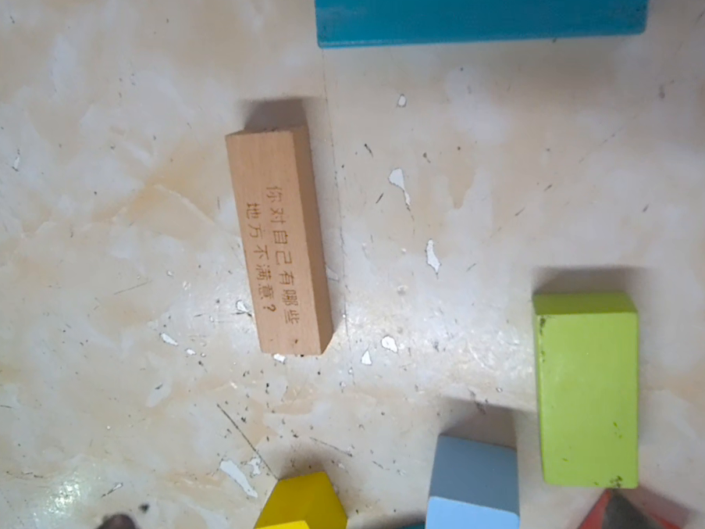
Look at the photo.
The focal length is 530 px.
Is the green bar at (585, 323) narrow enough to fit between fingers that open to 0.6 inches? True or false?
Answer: false
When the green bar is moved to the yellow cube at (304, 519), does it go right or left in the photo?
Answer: left
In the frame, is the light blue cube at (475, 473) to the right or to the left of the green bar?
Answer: left
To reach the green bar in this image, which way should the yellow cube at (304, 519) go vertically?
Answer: up
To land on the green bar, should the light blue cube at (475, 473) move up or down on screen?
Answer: up
